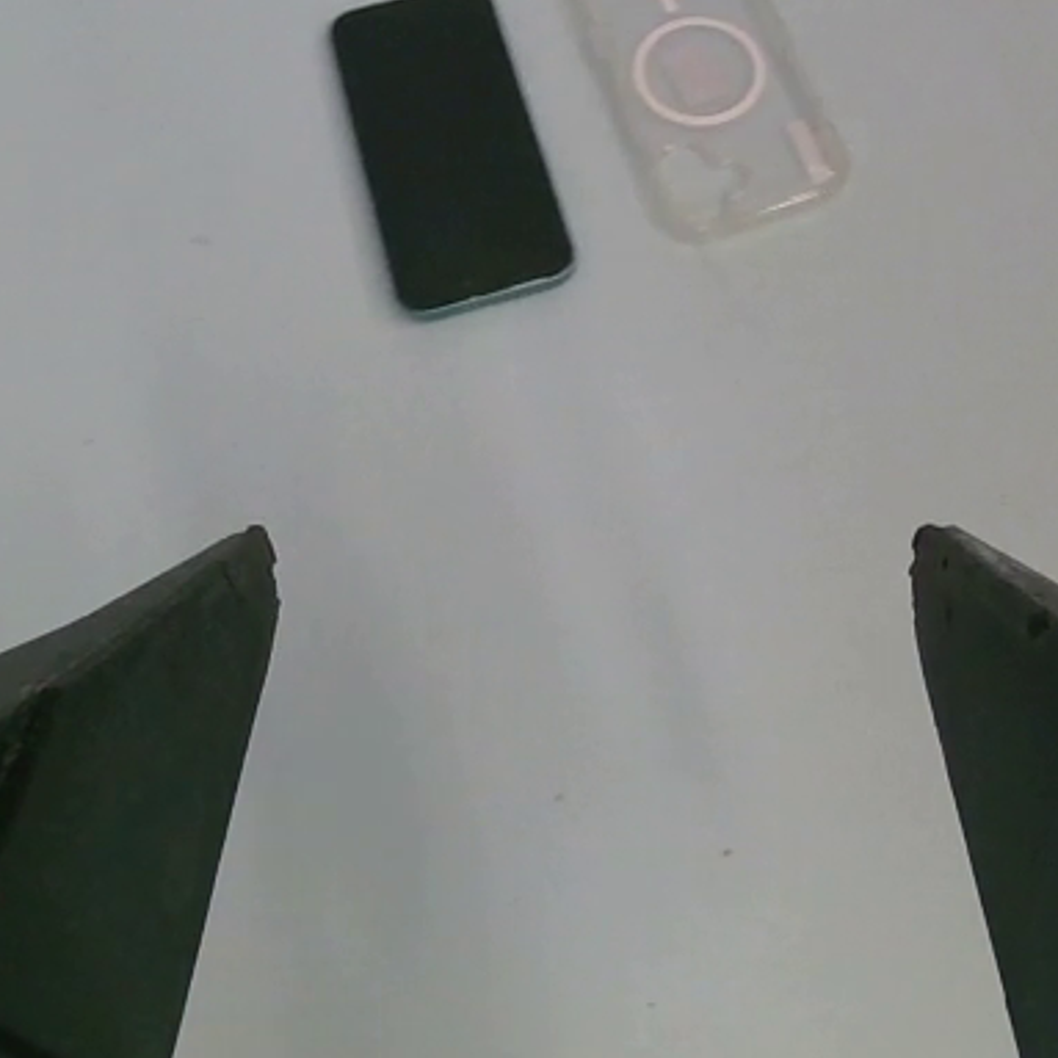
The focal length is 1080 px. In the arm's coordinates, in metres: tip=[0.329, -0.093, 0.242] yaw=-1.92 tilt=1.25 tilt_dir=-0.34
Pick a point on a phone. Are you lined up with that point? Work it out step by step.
Phone: at (457, 178)
Spot straight below the gripper: (619, 732)
Gap right in the image ~ -0.062 m
Gap up in the image ~ 0.208 m
Image right, in the arm's axes = (cos(yaw), sin(yaw)) = (cos(-1.92), sin(-1.92)) = (-0.342, -0.940)
Image up, in the arm's axes = (-sin(yaw), cos(yaw)) = (0.940, -0.342)
Move = gap right * image right + gap up * image up = -0.062 * (-0.342, -0.940) + 0.208 * (0.940, -0.342) = (0.217, -0.013) m
Goal = tip + move = (0.329, -0.093) + (0.217, -0.013) = (0.546, -0.106) m
Distance to move = sqrt(0.217**2 + (-0.013)**2) = 0.217 m
Lined up (within 0.02 m)? 0.217 >= 0.02, so no
